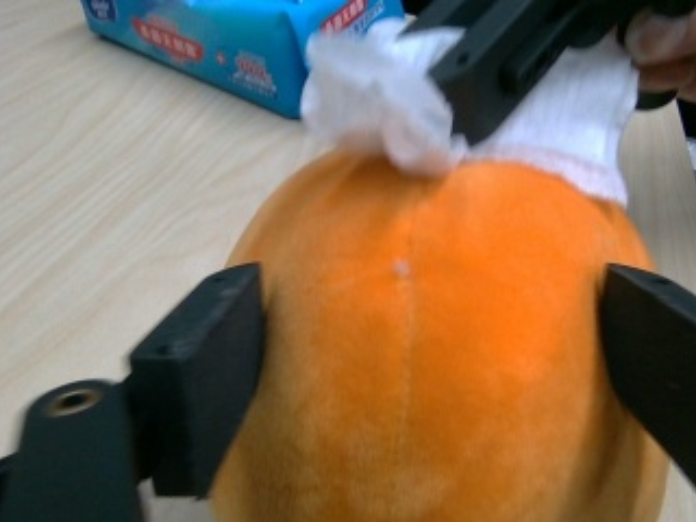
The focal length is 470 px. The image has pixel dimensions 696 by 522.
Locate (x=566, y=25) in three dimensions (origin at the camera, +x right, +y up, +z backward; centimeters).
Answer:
(5.1, 5.5, -10.5)

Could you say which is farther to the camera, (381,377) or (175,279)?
(175,279)

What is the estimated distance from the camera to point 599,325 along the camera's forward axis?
86 millimetres

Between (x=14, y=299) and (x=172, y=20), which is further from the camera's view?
(x=172, y=20)

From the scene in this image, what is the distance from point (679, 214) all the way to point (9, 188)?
0.348 meters

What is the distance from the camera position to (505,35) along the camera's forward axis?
0.329 feet

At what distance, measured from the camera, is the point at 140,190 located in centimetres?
24.6

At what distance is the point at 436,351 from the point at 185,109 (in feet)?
0.892

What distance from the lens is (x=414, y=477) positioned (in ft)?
0.220

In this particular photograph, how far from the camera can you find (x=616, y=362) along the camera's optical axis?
81 millimetres

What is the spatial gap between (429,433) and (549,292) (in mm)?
33

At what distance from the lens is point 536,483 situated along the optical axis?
0.221 feet

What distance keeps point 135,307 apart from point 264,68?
0.154 m

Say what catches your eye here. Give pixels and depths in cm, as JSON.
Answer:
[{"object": "plush", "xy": [429, 359], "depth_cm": 7.3}, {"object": "wipe", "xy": [386, 98], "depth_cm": 8.7}]

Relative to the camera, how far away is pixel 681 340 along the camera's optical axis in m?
0.068

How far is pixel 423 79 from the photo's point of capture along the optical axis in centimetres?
9.9

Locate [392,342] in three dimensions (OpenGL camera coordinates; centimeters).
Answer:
(0.7, -1.3, -7.5)

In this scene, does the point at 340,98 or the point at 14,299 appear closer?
the point at 340,98
